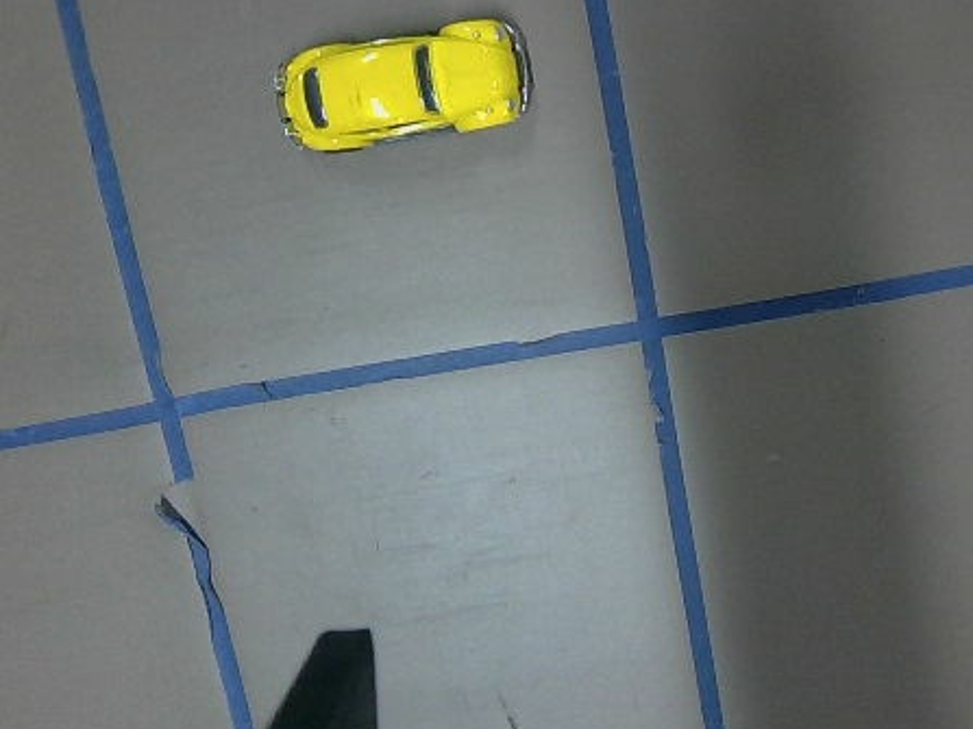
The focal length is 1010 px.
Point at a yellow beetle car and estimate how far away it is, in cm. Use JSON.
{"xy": [347, 94], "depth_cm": 44.3}
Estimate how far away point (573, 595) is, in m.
0.511
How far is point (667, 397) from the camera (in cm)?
49.3
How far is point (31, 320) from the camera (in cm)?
49.3
